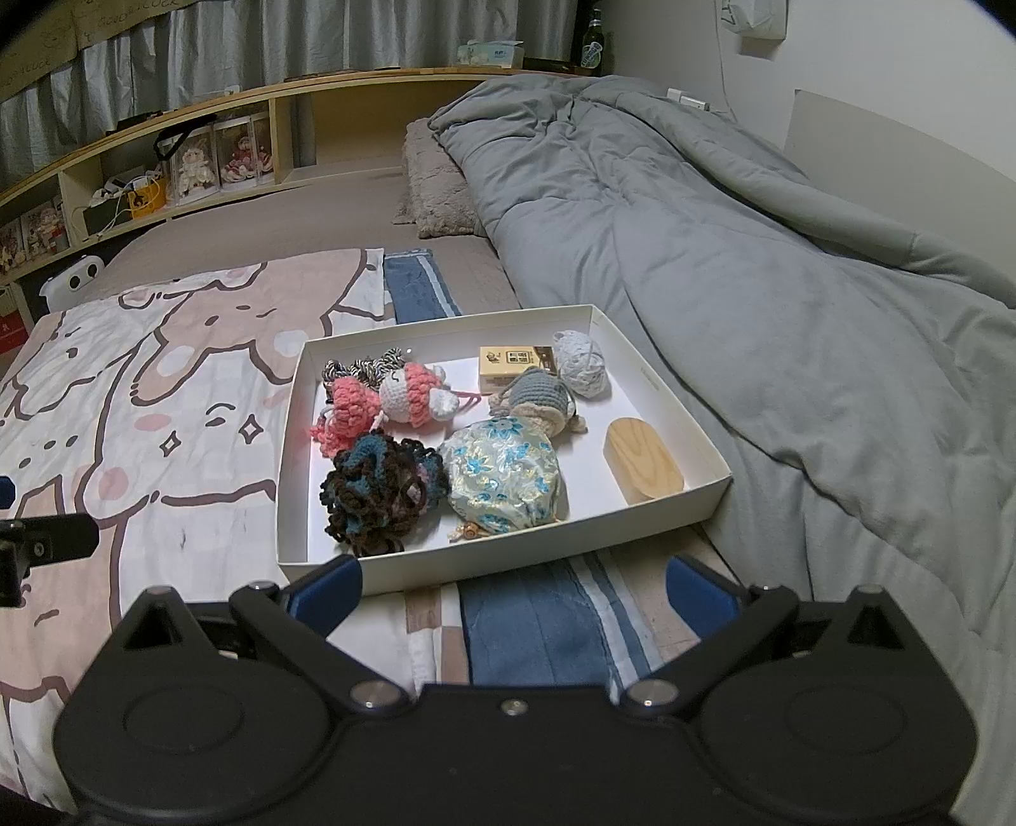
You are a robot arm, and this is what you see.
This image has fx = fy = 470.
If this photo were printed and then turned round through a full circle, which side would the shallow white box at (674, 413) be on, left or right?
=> right
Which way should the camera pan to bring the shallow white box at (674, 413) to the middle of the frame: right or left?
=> right
